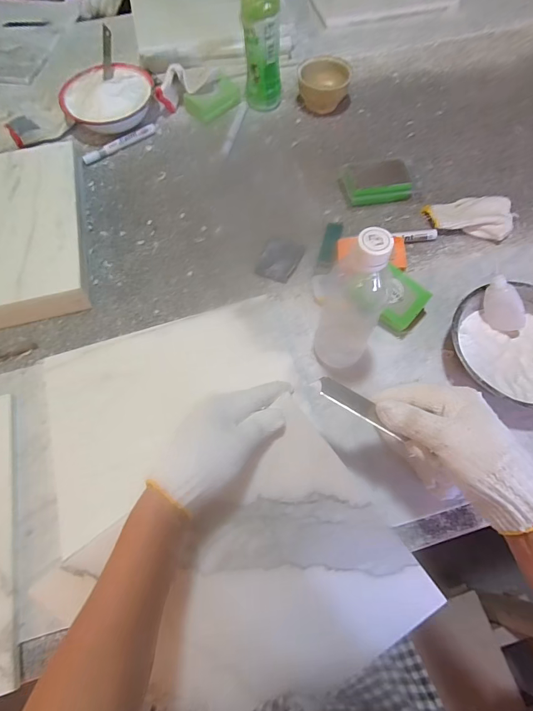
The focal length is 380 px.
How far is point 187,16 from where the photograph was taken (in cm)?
74.0

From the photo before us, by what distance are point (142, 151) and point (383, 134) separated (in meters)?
0.433

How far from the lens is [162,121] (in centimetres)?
71.3

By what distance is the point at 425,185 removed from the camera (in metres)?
0.632

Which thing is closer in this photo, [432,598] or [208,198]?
[432,598]

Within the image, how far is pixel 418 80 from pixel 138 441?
83.6 cm

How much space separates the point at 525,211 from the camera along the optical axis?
59.4 cm

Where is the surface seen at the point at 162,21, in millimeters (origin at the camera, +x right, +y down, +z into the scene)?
(-202, -644, 735)

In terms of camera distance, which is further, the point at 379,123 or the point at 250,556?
the point at 379,123

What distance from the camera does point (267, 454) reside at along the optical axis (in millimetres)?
368

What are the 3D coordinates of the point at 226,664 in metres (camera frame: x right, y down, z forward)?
(-0.042, 0.325, 0.400)

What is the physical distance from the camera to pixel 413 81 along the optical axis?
2.444ft

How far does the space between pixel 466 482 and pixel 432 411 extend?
5.9 cm

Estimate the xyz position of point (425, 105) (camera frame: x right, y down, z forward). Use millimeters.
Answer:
(300, -469, 716)

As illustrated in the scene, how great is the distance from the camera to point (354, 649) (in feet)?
1.358

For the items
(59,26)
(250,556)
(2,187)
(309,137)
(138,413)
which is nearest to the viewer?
(250,556)

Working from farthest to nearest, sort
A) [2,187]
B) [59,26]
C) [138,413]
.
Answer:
[59,26], [2,187], [138,413]

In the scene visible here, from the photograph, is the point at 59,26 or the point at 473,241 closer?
the point at 473,241

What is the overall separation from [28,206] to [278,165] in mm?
398

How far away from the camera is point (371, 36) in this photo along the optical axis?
30.69 inches

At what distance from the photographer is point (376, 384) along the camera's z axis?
0.472 meters

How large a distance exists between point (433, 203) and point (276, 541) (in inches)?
21.81

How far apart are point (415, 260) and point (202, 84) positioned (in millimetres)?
494
